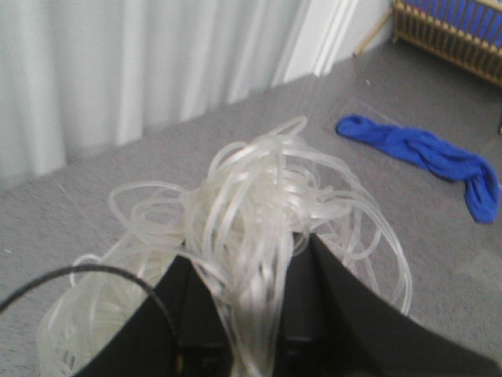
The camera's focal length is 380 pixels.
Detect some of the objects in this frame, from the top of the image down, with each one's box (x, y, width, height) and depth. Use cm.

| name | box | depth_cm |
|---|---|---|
| white curtain | [0, 0, 358, 188] | 53.1 |
| wooden rack | [394, 0, 108, 86] | 115.2 |
| blue cloth | [336, 115, 164, 108] | 83.4 |

